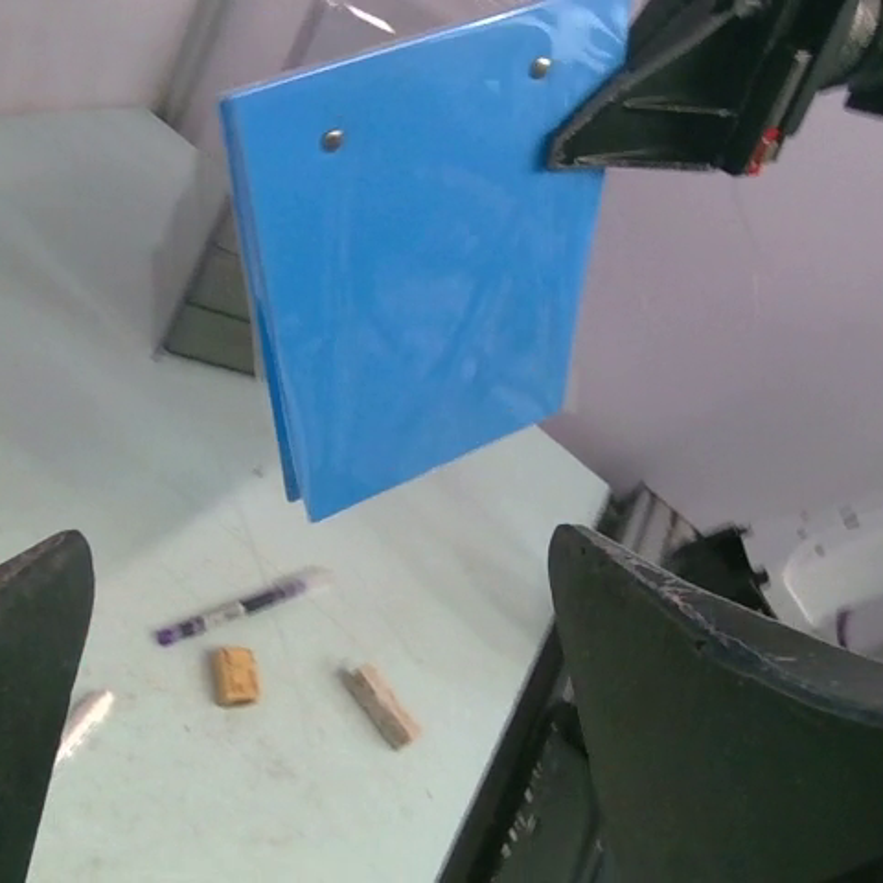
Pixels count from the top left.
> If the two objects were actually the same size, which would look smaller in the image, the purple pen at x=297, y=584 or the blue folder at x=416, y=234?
the purple pen
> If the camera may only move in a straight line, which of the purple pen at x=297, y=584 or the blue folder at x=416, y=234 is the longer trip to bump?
the purple pen
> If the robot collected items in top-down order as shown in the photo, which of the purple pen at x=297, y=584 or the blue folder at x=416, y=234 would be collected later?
the purple pen
